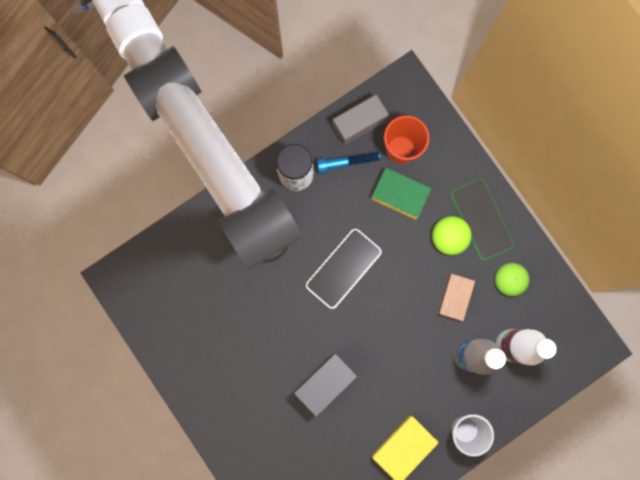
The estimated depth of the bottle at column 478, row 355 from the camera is 132 cm.
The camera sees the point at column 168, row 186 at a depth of 246 cm.
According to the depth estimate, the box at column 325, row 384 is 143 cm from the camera.
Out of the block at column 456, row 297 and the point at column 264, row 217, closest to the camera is the point at column 264, row 217.
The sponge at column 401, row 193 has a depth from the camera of 150 cm.
